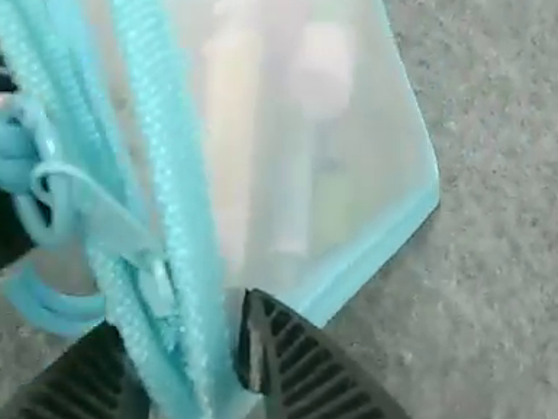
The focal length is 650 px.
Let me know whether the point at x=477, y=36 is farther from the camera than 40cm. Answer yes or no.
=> no
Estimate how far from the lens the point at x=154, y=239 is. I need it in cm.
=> 11.2cm
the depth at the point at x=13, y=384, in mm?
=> 210mm
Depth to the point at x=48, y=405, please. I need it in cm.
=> 9.6cm
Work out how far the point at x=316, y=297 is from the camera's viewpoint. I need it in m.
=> 0.221m
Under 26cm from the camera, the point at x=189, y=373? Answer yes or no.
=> yes
